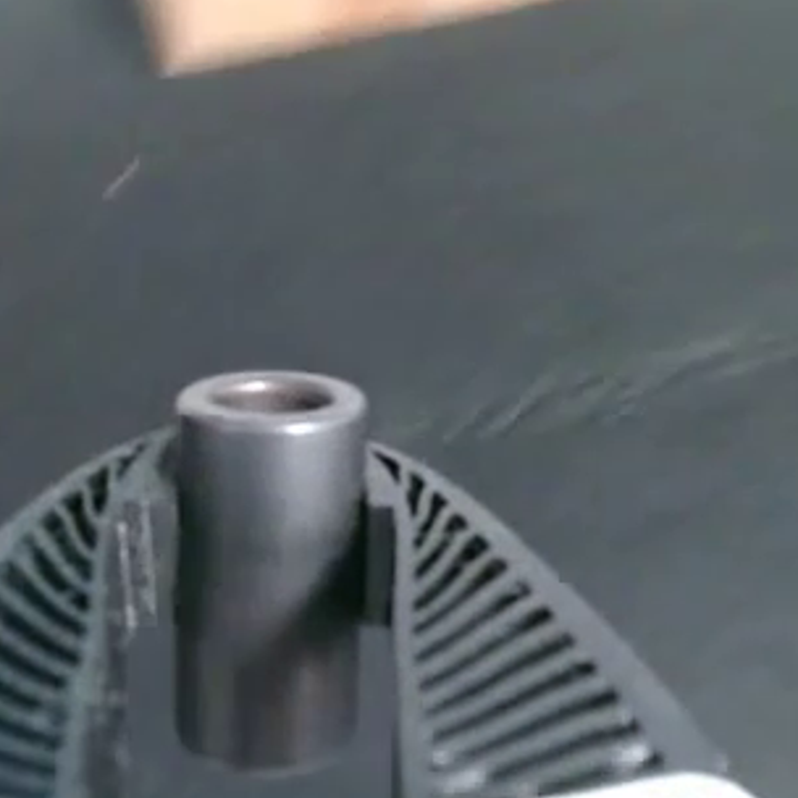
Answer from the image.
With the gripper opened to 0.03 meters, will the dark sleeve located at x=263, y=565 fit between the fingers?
yep
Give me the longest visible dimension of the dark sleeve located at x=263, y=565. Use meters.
0.04 meters
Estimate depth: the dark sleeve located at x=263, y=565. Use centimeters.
12 centimeters
